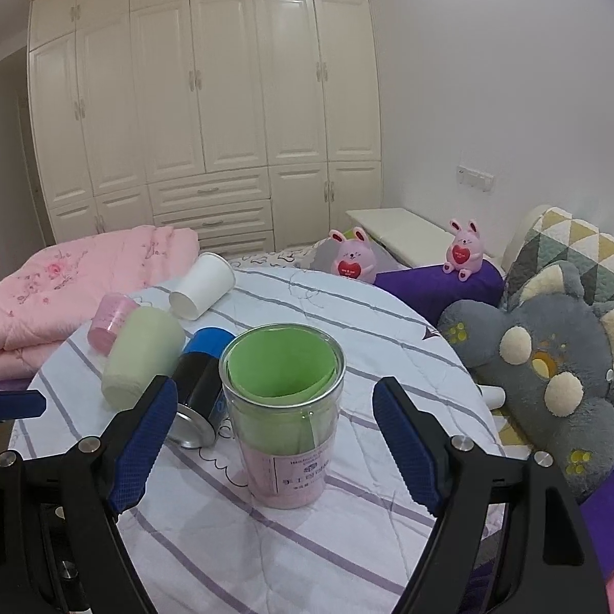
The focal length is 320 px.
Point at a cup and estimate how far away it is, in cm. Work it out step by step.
Location: (209, 278)
Edges: (185, 275), (217, 300)
Size in the image = √((217 - 185)² + (300 - 275)²) = 41 px
True size ≈ 5.9 cm
Depth = focal length × true size / size in the image = 320 × 5.9 / 41 = 46.0 cm
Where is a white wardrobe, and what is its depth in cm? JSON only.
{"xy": [203, 91], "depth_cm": 161.1}
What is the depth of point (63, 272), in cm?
109.3
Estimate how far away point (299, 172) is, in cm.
195.5
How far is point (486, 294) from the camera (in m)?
0.754
